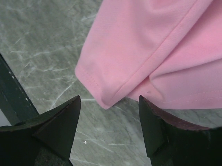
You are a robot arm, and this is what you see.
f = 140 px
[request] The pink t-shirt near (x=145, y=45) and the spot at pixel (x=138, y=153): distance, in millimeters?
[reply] Approximately 154 mm.
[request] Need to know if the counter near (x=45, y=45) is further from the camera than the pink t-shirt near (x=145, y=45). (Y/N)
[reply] Y.
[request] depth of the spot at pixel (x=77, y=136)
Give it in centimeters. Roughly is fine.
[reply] I'd estimate 24 cm.
